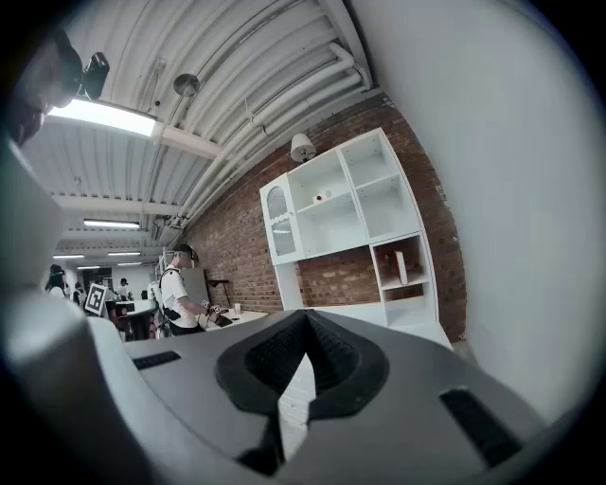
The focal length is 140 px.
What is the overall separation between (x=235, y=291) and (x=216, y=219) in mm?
1253

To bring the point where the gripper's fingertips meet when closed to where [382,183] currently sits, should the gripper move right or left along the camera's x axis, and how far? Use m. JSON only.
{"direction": "right", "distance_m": 0.460}

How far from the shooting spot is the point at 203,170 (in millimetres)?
1883

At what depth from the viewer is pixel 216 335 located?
6.2 cm

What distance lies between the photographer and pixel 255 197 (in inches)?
66.45

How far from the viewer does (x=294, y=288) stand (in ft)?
3.936

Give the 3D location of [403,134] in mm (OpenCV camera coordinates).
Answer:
(794, -858, 849)

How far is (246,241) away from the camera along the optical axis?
1.759 metres

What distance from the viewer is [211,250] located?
2283 mm

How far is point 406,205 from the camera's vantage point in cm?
72.9

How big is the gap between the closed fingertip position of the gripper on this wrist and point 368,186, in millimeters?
842

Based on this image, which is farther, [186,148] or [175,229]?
[175,229]

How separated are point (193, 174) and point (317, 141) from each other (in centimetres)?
209.8

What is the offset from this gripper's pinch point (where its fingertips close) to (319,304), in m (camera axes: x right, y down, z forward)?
(0.142, 0.519, 1.132)

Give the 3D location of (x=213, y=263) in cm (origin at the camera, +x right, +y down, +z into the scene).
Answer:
(-160.5, 38.5, 225.2)

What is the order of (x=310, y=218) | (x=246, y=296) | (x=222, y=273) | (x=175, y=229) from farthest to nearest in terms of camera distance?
(x=175, y=229) → (x=222, y=273) → (x=246, y=296) → (x=310, y=218)

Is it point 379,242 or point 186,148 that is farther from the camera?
point 186,148

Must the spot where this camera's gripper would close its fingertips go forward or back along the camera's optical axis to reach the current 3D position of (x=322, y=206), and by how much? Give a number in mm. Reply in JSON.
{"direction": "forward", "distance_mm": 869}

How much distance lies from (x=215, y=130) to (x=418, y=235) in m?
2.234

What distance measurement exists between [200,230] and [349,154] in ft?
9.956

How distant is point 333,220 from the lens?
1.097m

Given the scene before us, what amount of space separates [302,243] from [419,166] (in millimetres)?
1045

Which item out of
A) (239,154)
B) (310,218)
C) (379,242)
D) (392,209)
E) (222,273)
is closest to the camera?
(379,242)

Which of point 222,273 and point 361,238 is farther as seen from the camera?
point 222,273

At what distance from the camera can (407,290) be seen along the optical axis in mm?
878

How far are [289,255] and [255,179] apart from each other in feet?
4.129

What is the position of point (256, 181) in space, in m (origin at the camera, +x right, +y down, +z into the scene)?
(-0.620, -0.773, 1.690)
